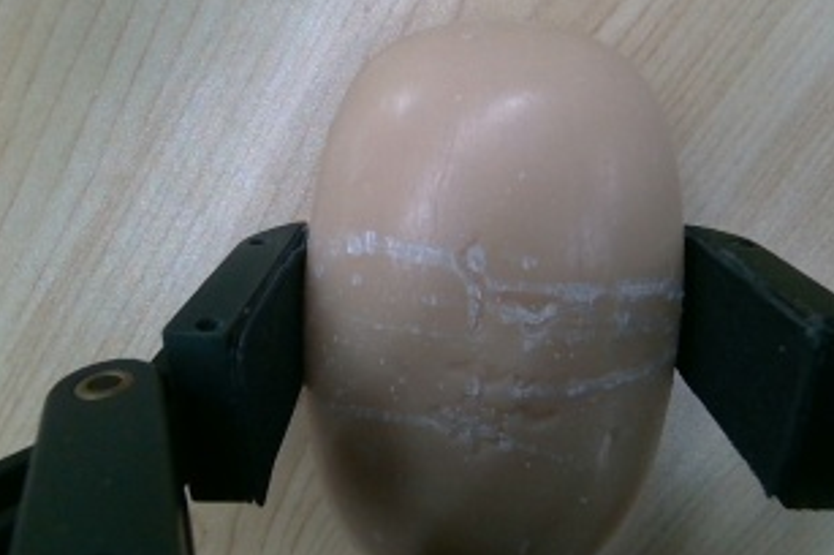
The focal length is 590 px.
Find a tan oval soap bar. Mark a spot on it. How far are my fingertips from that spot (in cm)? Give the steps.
Where the fingertips would meet: at (482, 295), depth ≈ 11.4 cm
Tan oval soap bar: at (498, 238), depth ≈ 6.9 cm
Ahead = object depth - fingertip depth = 6.9 - 11.4 = -4.5 cm
Right of the fingertips ≈ -0.2 cm
Down from the fingertips ≈ -1.0 cm
Total distance = √(ahead² + right² + down²) = √((-4.5)² + (-0.2)² + (-1.0)²) = 4.6 cm
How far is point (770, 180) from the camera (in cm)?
10.5
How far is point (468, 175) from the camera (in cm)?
6.9
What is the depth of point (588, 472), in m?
0.07
